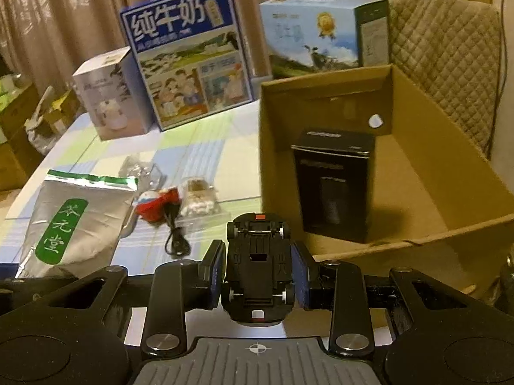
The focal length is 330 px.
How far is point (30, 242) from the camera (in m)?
0.17
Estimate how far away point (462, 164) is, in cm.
29.6
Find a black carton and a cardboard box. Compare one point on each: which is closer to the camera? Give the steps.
Black carton: at (333, 162), depth ~ 31.4 cm
Cardboard box: at (443, 216), depth ~ 36.3 cm
Depths: 31.4 < 36.3
Closer: black carton
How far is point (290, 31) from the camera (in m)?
0.67
